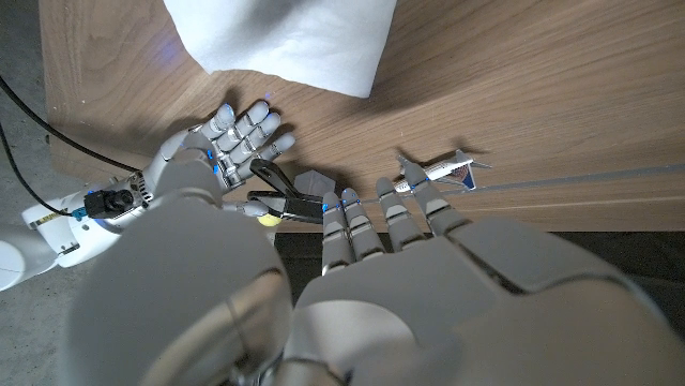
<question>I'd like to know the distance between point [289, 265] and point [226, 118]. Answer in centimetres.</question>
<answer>88.5cm</answer>
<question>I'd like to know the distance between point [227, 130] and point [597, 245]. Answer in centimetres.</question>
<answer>65.5cm</answer>
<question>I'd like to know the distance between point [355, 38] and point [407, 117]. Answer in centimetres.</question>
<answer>9.7cm</answer>
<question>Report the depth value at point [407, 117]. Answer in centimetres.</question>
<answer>24.3cm</answer>
